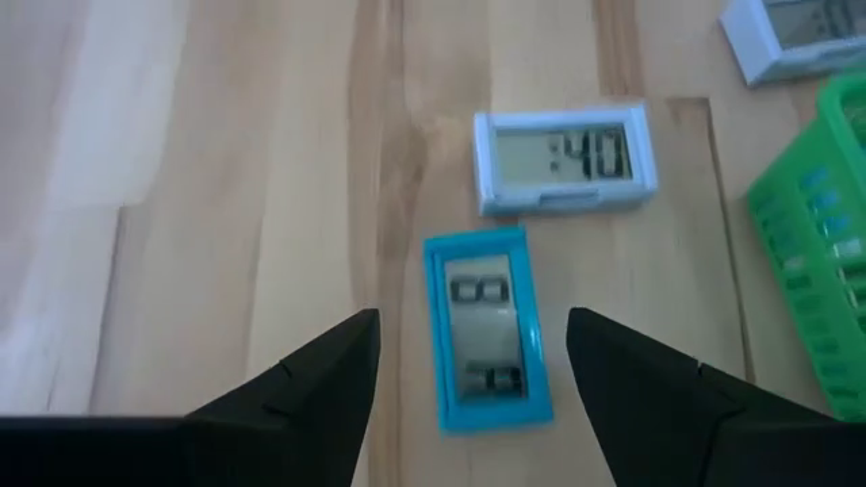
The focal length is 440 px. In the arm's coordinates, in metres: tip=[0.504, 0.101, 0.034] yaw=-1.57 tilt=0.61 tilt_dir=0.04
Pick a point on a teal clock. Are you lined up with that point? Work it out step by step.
Teal clock: at (487, 329)
Where the gripper would land if lowered straight down: (472, 332)
Error right in the picture ≈ 0.005 m
Error up in the picture ≈ 0.001 m
Picture right, in the arm's axes = (cos(yaw), sin(yaw)) = (cos(-1.57), sin(-1.57)) = (0.001, -1.000)
Picture up, in the arm's axes = (-sin(yaw), cos(yaw)) = (1.000, 0.001)
Move = error right * picture right + error up * picture up = 0.005 * (0.001, -1.000) + 0.001 * (1.000, 0.001) = (0.001, -0.005) m
New position = tip + move = (0.504, 0.101) + (0.001, -0.005) = (0.505, 0.096) m
Distance to move = sqrt(0.001^2 + (-0.005)^2) = 0.005 m
Lined up (within 0.02 m)? 0.005 < 0.02, so yes
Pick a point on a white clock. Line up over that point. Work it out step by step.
White clock: at (564, 158)
Where the gripper would land if lowered straight down: (472, 332)
Error right in the picture ≈ 0.034 m
Error up in the picture ≈ 0.060 m
Picture right, in the arm's axes = (cos(yaw), sin(yaw)) = (cos(-1.57), sin(-1.57)) = (0.001, -1.000)
Picture up, in the arm's axes = (-sin(yaw), cos(yaw)) = (1.000, 0.001)
Move = error right * picture right + error up * picture up = 0.034 * (0.001, -1.000) + 0.060 * (1.000, 0.001) = (0.060, -0.034) m
New position = tip + move = (0.504, 0.101) + (0.060, -0.034) = (0.564, 0.067) m
Distance to move = sqrt(0.060^2 + (-0.034)^2) = 0.069 m
Lined up before the move (within 0.02 m)? 0.069 >= 0.02, so no
